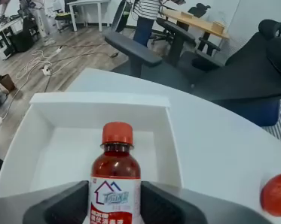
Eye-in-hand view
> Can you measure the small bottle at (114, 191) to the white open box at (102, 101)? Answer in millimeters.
~85mm
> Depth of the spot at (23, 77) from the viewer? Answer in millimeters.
It's about 1095mm away.
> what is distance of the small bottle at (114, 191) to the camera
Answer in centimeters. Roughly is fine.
Looks like 7cm.
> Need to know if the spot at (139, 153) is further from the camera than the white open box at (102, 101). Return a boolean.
True
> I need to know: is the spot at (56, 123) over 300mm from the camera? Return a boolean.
False
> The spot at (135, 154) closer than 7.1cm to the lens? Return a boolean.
False
